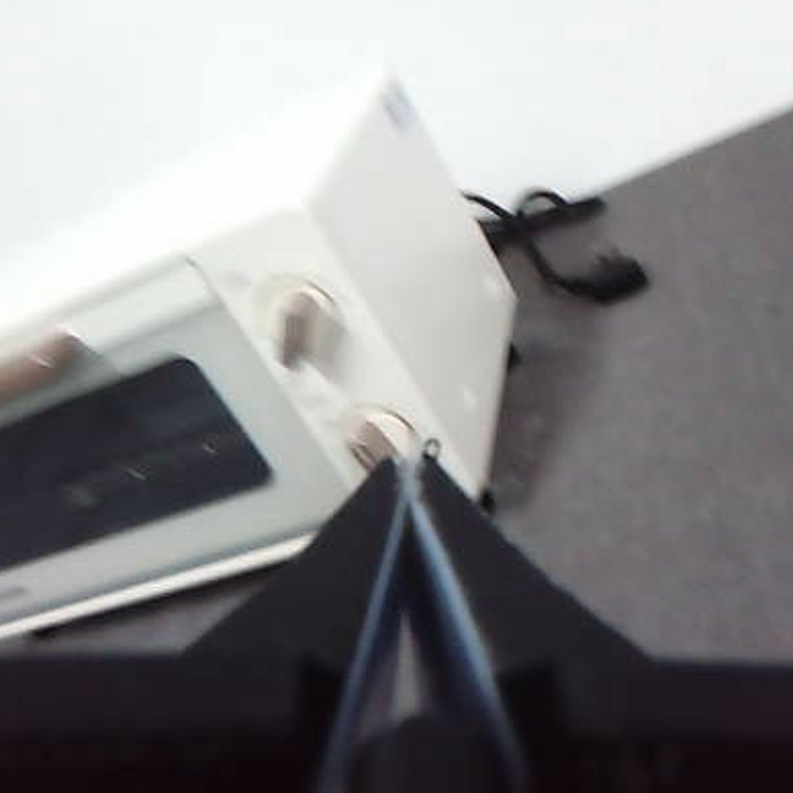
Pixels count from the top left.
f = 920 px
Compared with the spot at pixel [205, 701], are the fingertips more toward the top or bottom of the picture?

Top.

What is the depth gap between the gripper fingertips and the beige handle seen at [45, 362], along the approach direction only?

0.288 m.

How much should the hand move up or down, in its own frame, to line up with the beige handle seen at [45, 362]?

0.117 m down.

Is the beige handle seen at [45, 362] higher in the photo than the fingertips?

Yes.

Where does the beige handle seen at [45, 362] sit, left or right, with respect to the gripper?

Left.

